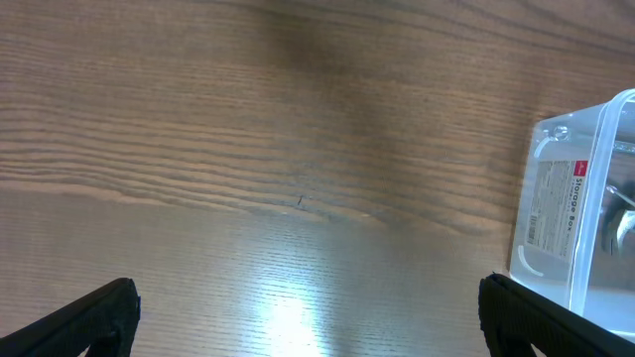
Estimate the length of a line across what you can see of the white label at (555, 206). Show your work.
Actual size ≈ 7.9 cm
Edge pixels: (548, 252), (564, 160)
Size in the image = sqrt((564 - 548)^2 + (252 - 160)^2) = 93 px
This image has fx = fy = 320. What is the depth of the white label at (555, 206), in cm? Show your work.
Depth = focal length * actual size / size in the image = 320 * 7.9 / 93 = 27.2 cm
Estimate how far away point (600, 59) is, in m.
0.322
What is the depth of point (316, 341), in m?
0.324
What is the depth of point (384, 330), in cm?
32.6
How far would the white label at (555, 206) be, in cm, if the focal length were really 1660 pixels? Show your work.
Depth = focal length * actual size / size in the image = 1660 * 7.9 / 93 = 141.0 cm
